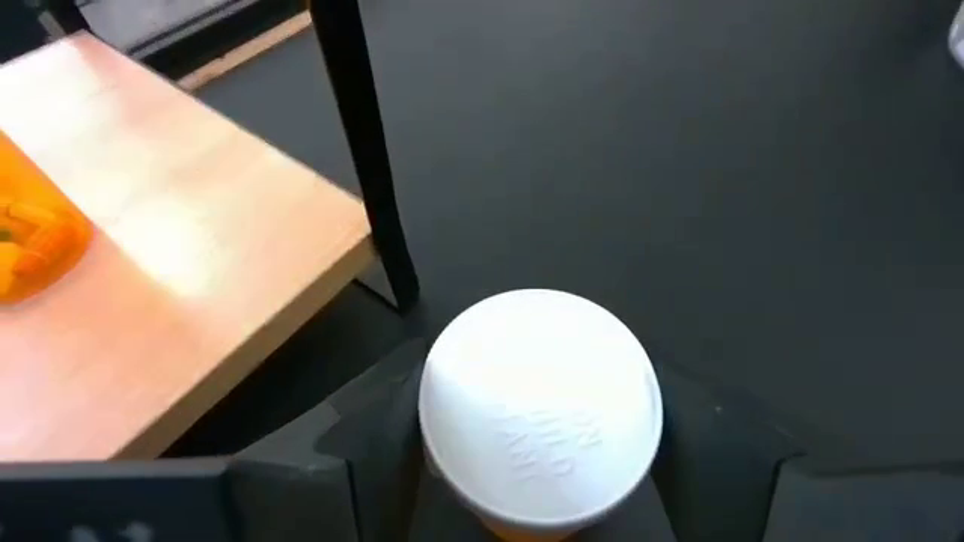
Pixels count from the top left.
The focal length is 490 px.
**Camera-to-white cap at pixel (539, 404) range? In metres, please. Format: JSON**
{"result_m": 0.084}

